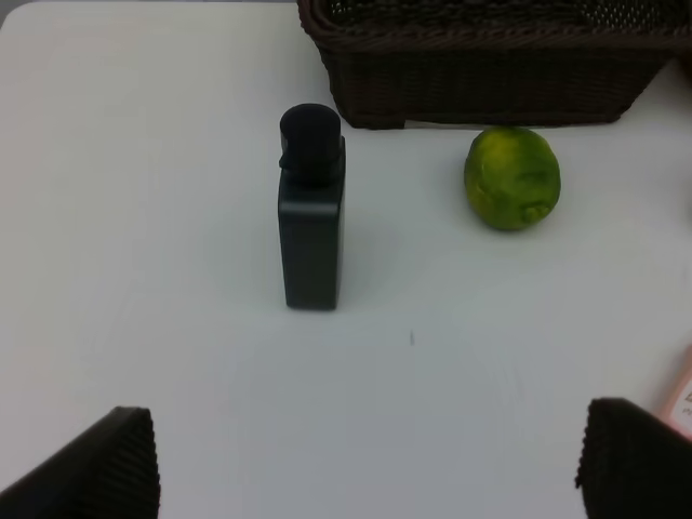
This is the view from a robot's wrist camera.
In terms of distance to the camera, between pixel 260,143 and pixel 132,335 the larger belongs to pixel 260,143.
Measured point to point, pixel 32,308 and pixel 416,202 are 275 mm apart.
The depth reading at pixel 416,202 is 498 mm.
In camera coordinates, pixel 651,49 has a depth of 459 mm.
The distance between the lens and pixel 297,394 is 398 mm.
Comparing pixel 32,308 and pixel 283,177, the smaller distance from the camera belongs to pixel 283,177.
